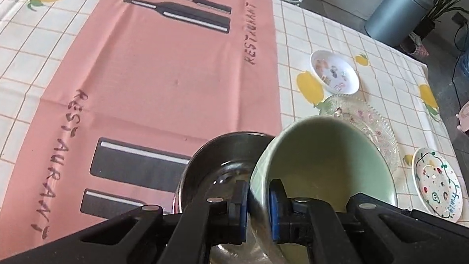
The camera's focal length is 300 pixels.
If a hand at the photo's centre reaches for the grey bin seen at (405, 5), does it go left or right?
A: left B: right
B

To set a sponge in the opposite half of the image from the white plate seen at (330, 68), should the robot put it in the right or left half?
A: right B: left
B

